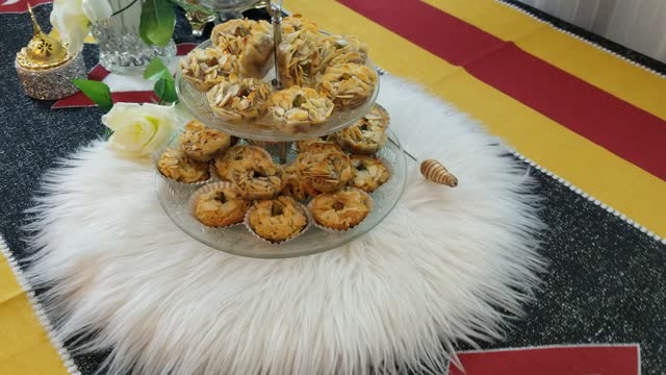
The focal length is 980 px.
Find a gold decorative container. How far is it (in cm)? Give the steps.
Position in the image: (48, 67)
Endpoints: (28, 5), (66, 96)
Span in the image = √((66 − 28)² + (96 − 5)²) = 99 px
Actual span ≈ 12.0 cm
Distance from the camera = focal length × actual span ÷ span in the image = 980 × 12.0 ÷ 99 = 118.8 cm
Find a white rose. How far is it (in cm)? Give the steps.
Position in the image: (139, 127)
Endpoints: (106, 126), (175, 123)
Span in the image = √((175 − 106)² + (126 − 123)²) = 69 px
Actual span ≈ 7.3 cm
Distance from the camera = focal length × actual span ÷ span in the image = 980 × 7.3 ÷ 69 = 103.7 cm
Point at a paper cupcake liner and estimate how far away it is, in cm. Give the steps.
Position in the image: (285, 241)
Endpoints: (246, 228), (313, 221)
Span in the image = √((313 − 246)² + (228 − 221)²) = 67 px
Actual span ≈ 6.7 cm
Distance from the camera = focal length × actual span ÷ span in the image = 980 × 6.7 ÷ 67 = 98.0 cm
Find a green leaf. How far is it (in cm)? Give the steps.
Position in the image: (96, 92)
Endpoints: (76, 78), (112, 104)
Span in the image = √((112 − 76)² + (104 − 78)²) = 44 px
Actual span ≈ 5.2 cm
Distance from the camera = focal length × actual span ÷ span in the image = 980 × 5.2 ÷ 44 = 115.8 cm
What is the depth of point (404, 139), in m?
1.085
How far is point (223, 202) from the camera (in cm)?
97.2
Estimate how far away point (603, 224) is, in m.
1.069
